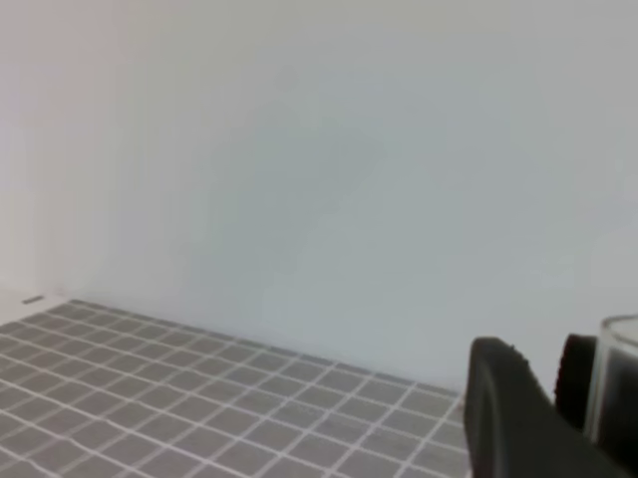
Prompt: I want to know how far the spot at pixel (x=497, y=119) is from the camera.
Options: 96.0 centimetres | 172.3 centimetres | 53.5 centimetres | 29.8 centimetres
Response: 53.5 centimetres

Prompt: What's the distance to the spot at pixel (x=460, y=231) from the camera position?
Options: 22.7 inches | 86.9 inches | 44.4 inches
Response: 22.7 inches

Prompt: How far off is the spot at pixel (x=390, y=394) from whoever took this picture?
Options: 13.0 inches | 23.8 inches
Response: 23.8 inches

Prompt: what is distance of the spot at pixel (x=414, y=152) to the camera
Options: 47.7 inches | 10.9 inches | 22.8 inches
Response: 22.8 inches

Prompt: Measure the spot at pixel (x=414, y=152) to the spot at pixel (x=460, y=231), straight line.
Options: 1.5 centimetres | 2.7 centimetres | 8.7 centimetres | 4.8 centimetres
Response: 8.7 centimetres

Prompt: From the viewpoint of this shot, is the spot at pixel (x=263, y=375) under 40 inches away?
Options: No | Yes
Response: Yes

